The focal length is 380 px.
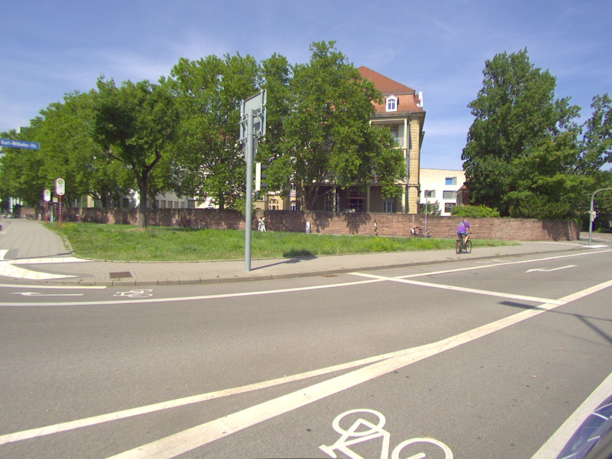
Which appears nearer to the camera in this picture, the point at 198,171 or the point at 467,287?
the point at 467,287

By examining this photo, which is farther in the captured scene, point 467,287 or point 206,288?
point 467,287

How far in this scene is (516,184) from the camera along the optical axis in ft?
157

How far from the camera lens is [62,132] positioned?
164ft

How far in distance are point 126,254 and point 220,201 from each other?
30.0m

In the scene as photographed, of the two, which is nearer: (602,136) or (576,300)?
(576,300)

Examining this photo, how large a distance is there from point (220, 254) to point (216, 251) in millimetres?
870

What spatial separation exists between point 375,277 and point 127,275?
685cm

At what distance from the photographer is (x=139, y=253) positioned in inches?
515

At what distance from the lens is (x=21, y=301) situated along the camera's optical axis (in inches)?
272

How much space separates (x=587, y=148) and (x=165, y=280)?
47838mm

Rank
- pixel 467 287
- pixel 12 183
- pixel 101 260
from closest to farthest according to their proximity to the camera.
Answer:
pixel 467 287 < pixel 101 260 < pixel 12 183

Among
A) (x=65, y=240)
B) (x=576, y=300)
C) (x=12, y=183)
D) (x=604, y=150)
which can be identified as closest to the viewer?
(x=576, y=300)

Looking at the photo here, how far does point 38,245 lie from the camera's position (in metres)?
14.8

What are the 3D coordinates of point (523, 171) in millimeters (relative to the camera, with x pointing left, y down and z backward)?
(-23996, -6117, -42290)

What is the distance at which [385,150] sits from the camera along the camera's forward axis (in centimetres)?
3747

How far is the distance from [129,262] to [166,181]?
4091cm

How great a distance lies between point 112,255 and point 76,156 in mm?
38891

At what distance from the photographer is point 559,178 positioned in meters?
38.4

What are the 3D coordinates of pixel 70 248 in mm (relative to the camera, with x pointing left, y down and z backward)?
(8791, 675, -14028)

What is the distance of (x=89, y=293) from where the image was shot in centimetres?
775

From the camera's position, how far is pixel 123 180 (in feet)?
154

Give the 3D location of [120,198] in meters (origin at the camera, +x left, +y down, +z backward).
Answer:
(34.62, -5.58, -70.08)
